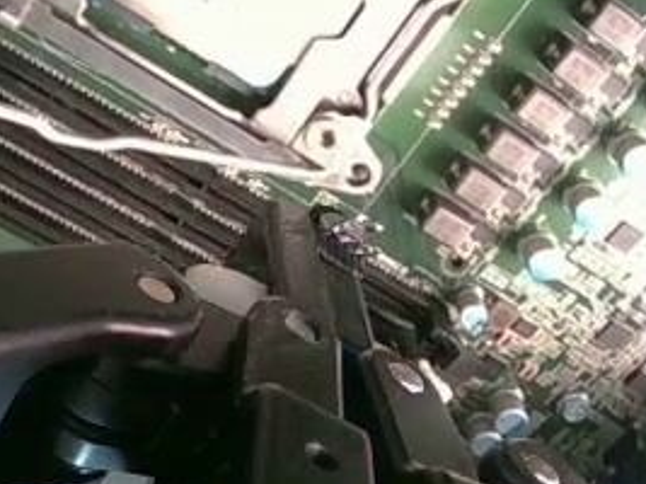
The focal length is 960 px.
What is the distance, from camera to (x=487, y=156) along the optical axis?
20.5cm

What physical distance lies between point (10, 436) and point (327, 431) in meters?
0.03

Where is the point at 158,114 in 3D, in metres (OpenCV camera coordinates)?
(-0.035, -0.027, 0.204)

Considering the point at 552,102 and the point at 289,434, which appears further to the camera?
the point at 552,102

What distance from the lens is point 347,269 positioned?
0.499 feet

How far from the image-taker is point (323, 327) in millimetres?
126

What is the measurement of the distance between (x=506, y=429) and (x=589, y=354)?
0.088 ft

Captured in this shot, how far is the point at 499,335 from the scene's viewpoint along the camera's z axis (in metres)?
0.23

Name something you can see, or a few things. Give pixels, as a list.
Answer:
- thin wire locking lever [134,143]

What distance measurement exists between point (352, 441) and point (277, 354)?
0.060ft

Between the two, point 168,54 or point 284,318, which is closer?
point 284,318

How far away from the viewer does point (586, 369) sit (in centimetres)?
24.0

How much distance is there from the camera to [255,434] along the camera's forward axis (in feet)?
0.30

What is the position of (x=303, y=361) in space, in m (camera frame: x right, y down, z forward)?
(-0.002, 0.014, 0.114)

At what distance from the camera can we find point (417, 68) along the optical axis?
20.2 cm

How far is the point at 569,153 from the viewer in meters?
0.21

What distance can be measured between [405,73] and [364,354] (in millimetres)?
85
